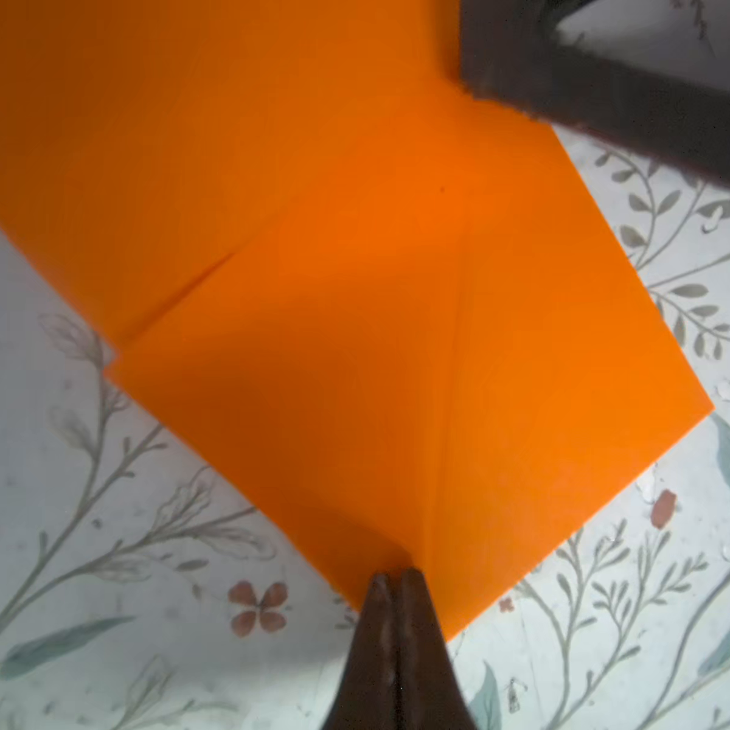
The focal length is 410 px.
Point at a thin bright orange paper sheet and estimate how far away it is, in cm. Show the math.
Position in the image: (339, 257)
Edges: (119, 351), (450, 70)
Apparent size = √((450 − 119)² + (351 − 70)²) = 434 px
Real size ≈ 8.6 cm
Depth = focal length × real size / apparent size = 410 × 8.6 / 434 = 8.1 cm
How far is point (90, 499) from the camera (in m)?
0.09
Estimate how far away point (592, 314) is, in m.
0.10
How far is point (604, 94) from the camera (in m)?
0.07
